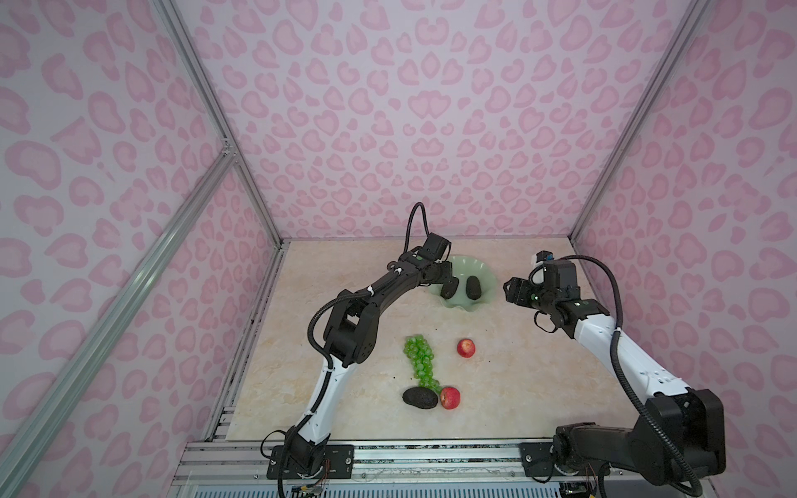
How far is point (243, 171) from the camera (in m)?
1.003
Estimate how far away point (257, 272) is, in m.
1.149
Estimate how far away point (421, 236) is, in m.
1.263
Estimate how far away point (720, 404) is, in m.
0.412
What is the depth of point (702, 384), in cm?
74.5
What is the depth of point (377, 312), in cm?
59.1
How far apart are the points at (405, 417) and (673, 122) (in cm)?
104.6
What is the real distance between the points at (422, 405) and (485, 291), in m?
0.425
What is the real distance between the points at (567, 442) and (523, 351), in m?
0.298
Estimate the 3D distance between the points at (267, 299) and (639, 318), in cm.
119.9
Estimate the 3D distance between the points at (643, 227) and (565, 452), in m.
0.678
